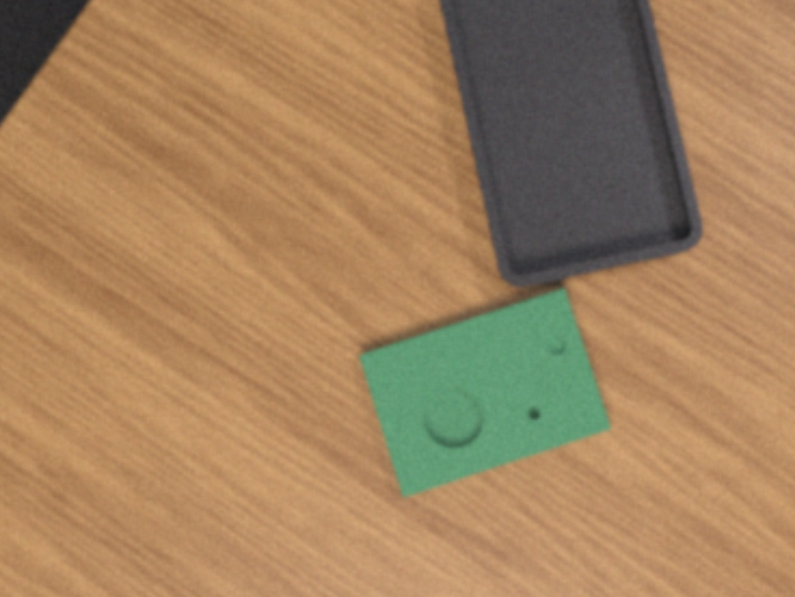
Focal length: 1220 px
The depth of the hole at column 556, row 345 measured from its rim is 3 mm.
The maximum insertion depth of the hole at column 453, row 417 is 5 mm.
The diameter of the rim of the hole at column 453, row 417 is 26 mm.
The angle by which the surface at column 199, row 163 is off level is 0°.
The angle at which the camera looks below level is 85°.
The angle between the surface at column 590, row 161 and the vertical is 90°.
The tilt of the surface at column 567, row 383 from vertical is 90°.
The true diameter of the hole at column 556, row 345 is 8 mm.
